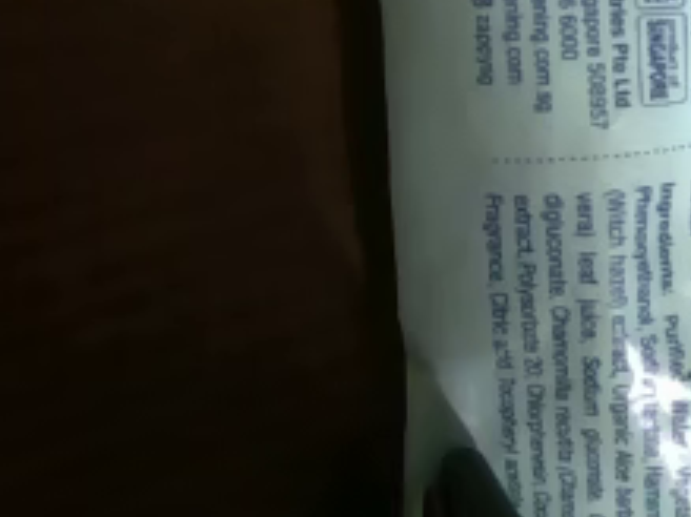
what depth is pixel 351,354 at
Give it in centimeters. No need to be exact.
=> Roughly 10 centimeters from the viewpoint.
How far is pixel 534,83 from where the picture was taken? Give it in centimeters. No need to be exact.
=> Its depth is about 8 centimeters.
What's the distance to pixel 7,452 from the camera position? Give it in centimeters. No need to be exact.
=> Roughly 9 centimeters from the viewpoint.
